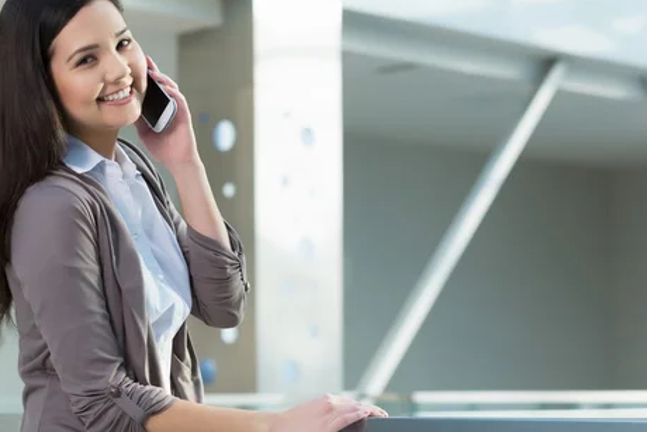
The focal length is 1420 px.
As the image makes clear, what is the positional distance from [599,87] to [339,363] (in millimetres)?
4106

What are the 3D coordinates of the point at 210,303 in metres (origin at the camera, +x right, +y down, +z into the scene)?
(-0.18, 0.14, 2.22)

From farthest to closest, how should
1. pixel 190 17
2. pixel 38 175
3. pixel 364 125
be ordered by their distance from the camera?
pixel 364 125 > pixel 190 17 > pixel 38 175

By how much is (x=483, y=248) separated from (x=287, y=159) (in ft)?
26.0

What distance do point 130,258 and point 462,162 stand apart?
1441cm

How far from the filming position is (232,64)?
898 cm

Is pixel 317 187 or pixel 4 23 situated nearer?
pixel 4 23

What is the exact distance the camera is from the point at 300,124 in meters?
9.05

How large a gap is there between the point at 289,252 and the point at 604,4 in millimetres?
3943

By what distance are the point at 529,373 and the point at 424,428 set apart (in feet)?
48.8

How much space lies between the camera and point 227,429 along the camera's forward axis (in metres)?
1.95

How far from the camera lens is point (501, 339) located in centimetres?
1659

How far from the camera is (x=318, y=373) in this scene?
9.10 metres

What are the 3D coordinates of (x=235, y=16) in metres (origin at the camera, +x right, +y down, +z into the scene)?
(-0.55, -1.25, 8.89)

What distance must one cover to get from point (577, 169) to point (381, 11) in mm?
8962

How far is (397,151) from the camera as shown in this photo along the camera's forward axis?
1552 cm

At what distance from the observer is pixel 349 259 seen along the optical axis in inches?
592

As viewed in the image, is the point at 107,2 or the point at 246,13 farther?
the point at 246,13

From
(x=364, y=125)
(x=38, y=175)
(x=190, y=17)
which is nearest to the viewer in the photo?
(x=38, y=175)

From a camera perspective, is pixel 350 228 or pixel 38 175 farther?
pixel 350 228

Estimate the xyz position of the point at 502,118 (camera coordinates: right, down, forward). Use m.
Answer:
(1.73, -0.93, 13.67)

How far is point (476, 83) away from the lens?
1174 cm

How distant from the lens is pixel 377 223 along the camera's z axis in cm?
1528
